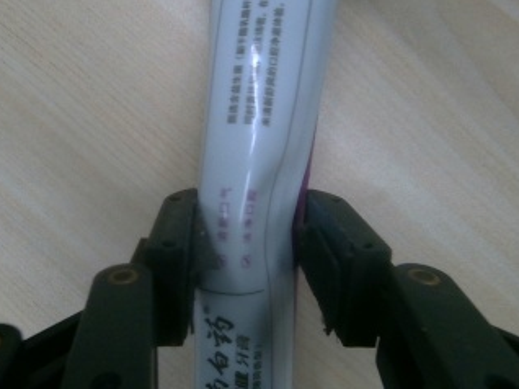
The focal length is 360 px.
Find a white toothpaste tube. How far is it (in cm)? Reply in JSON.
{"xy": [270, 30], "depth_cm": 7.5}
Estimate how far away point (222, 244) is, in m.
0.082
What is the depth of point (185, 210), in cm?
8.5
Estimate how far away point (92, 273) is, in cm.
12.5
